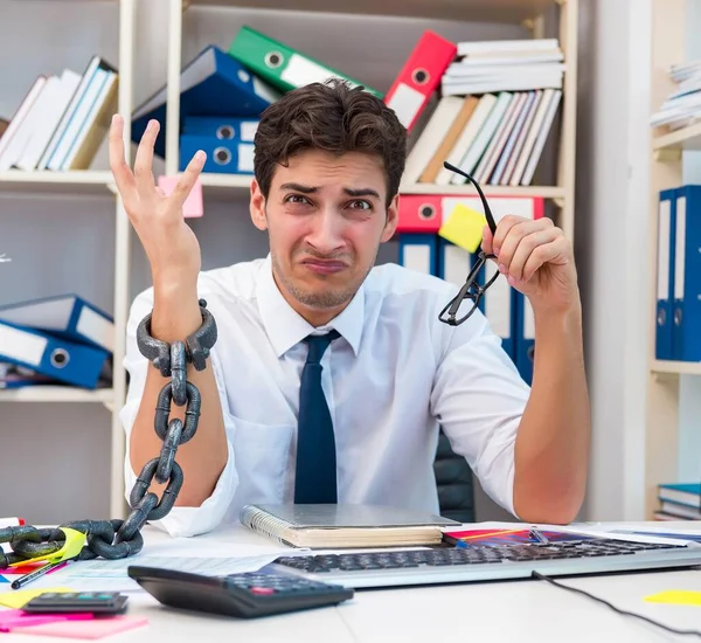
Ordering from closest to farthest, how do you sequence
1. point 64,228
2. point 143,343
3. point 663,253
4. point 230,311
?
point 143,343 → point 230,311 → point 663,253 → point 64,228

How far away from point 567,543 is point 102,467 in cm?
173

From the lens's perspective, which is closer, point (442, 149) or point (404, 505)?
point (404, 505)

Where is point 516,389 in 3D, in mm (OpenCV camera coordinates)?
(288, 118, 1595)

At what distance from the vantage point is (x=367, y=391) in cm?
164

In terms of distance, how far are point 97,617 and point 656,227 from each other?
1.64 metres

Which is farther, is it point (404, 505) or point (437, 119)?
point (437, 119)

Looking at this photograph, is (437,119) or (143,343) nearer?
(143,343)

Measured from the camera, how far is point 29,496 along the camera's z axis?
8.15ft

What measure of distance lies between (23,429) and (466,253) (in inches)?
50.1

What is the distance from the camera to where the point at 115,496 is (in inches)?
85.2

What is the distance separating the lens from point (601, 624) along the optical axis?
2.41 ft

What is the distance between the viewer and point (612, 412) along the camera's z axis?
7.16ft

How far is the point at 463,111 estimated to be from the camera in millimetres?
2293

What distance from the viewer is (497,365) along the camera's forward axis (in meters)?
1.64

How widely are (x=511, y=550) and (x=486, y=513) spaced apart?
62.7 inches

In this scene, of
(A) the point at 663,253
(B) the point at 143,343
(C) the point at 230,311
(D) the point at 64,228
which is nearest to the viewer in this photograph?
(B) the point at 143,343

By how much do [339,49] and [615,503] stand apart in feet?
4.62

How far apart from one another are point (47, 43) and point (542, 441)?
1.81 metres

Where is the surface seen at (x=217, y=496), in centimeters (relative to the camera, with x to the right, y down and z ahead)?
(-18, 23, 123)

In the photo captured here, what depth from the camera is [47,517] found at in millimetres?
2480

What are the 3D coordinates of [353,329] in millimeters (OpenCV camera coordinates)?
(5, 13, 1632)

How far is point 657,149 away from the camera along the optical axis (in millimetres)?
2047
